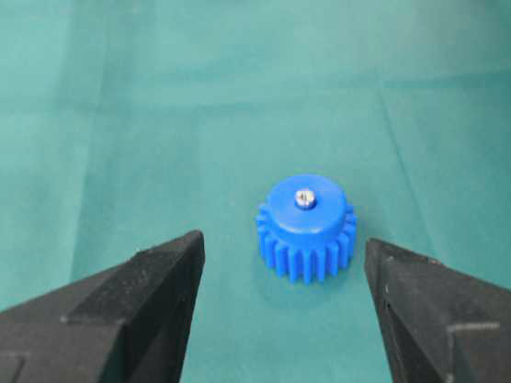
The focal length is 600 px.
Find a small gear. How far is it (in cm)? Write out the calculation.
Position in the image: (305, 220)
Opposite edges: (300, 175), (313, 278)
Size in the image = √((313 - 300)² + (278 - 175)²) = 104 px
Actual size ≈ 6.7 cm
Distance = focal length · actual size / size in the image = 600 · 6.7 / 104 = 38.7 cm
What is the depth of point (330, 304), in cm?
37.7
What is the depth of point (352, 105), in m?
0.494
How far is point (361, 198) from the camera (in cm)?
43.0
